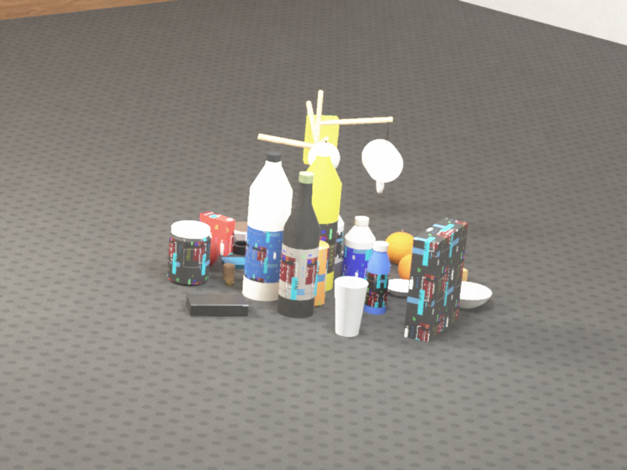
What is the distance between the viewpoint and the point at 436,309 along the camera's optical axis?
13.523 feet

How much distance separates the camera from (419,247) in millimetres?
4064

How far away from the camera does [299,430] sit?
3640 mm

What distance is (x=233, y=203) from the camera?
489.9 cm

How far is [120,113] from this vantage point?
5.595 meters

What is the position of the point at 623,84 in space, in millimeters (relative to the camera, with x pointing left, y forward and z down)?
(-982, 6424, -478)

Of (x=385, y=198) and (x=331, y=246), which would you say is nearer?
(x=331, y=246)

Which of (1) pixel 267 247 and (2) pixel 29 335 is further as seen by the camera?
(1) pixel 267 247

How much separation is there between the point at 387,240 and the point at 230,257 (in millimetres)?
357

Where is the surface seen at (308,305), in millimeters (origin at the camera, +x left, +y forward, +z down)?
(11, 4184, 146)

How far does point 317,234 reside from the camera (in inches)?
163.16

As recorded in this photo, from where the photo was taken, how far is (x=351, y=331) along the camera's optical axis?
4.102 meters

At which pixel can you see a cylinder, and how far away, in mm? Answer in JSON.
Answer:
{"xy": [228, 272], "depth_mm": 4360}

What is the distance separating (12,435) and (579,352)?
4.035 feet

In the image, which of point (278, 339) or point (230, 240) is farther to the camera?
point (230, 240)

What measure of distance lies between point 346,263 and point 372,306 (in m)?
0.179

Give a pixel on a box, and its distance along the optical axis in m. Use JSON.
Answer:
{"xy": [220, 231], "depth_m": 4.509}

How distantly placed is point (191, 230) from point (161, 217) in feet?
1.552

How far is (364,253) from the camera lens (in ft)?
14.319
